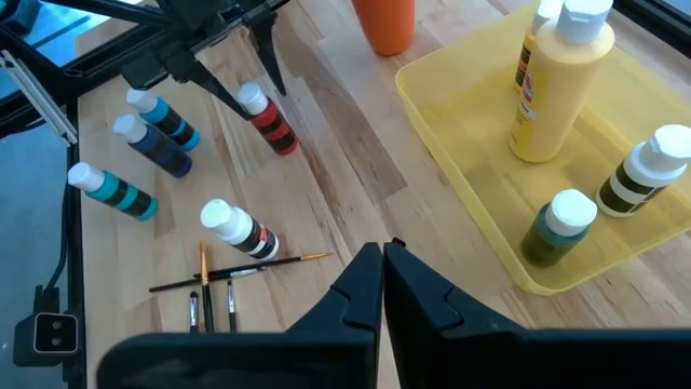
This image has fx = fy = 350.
Looking from the camera, where would a wedge on the red-bodied paint bottle at column 267, row 119 stop it from drifting sideways into the white cap at column 572, row 210, right or left?
Right.
For the white cap at column 572, row 210 and the red-bodied paint bottle at column 267, row 119 to be equally far from the camera by moving only the red-bodied paint bottle at column 267, row 119, should the red-bodied paint bottle at column 267, row 119 go away from the camera or toward the camera?
Toward the camera.
In a copy of this image mirrored top-to-bottom, is the red-bodied paint bottle at column 267, row 119 to the left or right of the white cap at column 572, row 210?
Left.
Is the left half of the image free of the part of the yellow tray at column 459, row 96?
Yes.
With y measured upward from the image's bottom edge, is the y of the red-bodied paint bottle at column 267, row 119 greater than the y of the white cap at column 572, row 210?
Yes.
